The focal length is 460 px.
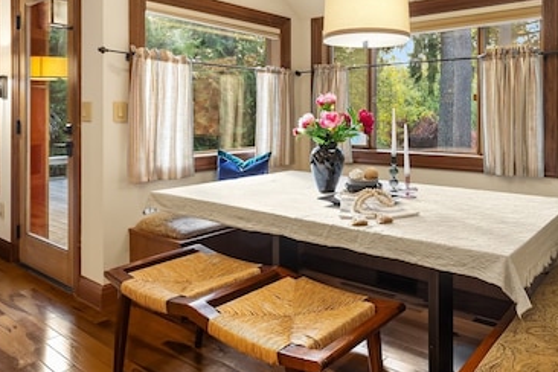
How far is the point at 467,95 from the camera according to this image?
3136mm

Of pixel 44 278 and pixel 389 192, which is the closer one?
pixel 389 192

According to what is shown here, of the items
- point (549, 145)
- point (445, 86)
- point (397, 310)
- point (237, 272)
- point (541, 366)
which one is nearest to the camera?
point (541, 366)

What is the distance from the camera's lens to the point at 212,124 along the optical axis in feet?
12.3

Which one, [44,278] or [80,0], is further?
[44,278]

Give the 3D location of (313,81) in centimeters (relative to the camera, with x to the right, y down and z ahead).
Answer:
(31, -92, 399)

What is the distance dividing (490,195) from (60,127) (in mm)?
2838

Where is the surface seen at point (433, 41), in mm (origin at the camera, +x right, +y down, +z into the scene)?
(1161, -1080, 3255)

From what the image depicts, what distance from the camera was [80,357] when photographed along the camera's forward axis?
2.49 meters

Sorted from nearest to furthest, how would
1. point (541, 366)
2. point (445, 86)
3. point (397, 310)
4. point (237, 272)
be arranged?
point (541, 366), point (397, 310), point (237, 272), point (445, 86)

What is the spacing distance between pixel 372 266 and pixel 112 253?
1614 millimetres

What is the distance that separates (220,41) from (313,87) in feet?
2.84

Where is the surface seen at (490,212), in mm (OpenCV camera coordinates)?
(859, 110, 1792)

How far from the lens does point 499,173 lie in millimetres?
2862

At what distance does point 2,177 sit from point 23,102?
2.50ft

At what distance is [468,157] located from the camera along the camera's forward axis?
10.2ft

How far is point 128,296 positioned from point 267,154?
1.91 meters

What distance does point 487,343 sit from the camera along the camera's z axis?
1422 millimetres

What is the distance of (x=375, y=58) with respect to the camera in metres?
3.60

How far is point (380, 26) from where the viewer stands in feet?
6.13

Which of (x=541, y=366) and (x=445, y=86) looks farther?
(x=445, y=86)

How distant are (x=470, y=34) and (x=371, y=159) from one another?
4.08ft

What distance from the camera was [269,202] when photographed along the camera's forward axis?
2.17 m
